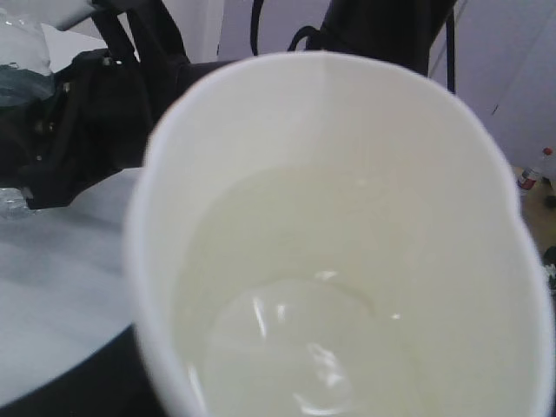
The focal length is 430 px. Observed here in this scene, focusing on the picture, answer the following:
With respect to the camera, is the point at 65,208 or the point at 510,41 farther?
the point at 510,41

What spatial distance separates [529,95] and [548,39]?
230 millimetres

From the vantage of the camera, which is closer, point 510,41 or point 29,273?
point 29,273

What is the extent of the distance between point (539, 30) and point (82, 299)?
1834 millimetres

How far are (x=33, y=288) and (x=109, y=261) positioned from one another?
0.132 feet

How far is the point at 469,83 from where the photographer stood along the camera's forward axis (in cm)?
172.3

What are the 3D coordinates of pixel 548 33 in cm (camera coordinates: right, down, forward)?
(99.6, -59.2, 158.4)

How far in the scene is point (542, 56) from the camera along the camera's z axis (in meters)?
1.64

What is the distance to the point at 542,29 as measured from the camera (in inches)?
61.96

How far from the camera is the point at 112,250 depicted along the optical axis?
25.9cm

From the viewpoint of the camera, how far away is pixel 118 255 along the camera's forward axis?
0.842 ft

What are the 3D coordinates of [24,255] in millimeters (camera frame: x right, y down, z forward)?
(-142, 35, 242)

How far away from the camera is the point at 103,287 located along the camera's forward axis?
0.24m

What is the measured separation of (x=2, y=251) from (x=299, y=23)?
142.0cm

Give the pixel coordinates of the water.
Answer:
(304, 347)

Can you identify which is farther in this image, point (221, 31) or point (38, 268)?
point (221, 31)

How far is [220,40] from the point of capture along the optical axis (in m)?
1.57

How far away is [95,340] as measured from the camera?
0.703ft
